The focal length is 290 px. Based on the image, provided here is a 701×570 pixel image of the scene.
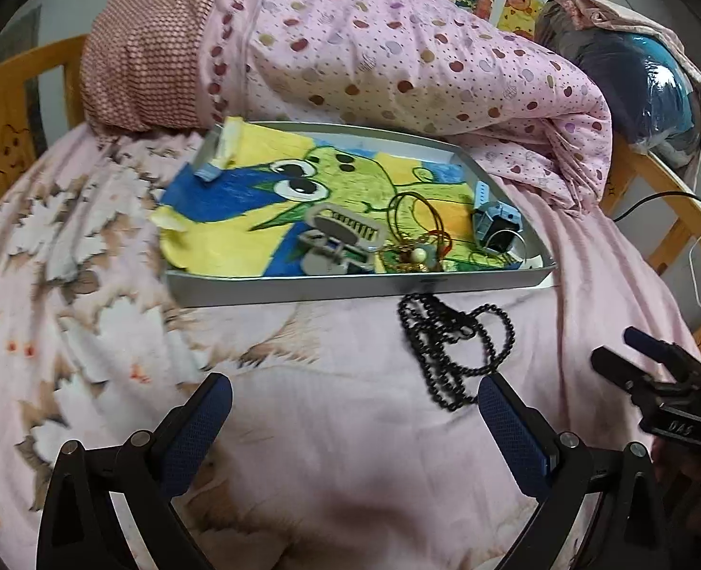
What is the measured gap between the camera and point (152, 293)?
16.9 centimetres

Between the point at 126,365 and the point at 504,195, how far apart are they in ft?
1.365

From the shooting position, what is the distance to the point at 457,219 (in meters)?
0.314

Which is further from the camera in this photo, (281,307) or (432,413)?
(281,307)

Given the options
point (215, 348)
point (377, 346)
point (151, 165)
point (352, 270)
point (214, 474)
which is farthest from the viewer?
point (151, 165)

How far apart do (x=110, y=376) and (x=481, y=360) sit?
0.803ft

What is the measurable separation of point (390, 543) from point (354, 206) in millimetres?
276

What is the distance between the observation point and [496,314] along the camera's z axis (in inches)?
8.95

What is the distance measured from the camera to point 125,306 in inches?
6.23

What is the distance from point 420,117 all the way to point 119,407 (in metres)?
0.430

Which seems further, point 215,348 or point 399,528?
point 215,348

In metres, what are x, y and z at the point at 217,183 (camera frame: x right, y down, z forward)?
(-0.135, -0.104, 0.263)

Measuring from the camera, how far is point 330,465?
130 mm

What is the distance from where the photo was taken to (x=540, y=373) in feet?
0.642

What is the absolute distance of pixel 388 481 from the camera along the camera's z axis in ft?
0.424

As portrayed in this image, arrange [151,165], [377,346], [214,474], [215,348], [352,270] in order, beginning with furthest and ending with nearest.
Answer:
[151,165] → [352,270] → [377,346] → [215,348] → [214,474]

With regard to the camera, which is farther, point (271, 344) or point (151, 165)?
point (151, 165)

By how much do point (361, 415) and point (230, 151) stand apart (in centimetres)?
29.6

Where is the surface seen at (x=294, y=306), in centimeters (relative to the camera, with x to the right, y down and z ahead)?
(-3.7, 1.4, 19.4)

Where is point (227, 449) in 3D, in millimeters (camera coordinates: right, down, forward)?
(-62, 82, 121)

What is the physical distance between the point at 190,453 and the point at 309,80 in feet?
1.181

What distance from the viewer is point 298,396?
152 mm

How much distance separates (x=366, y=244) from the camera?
204 millimetres
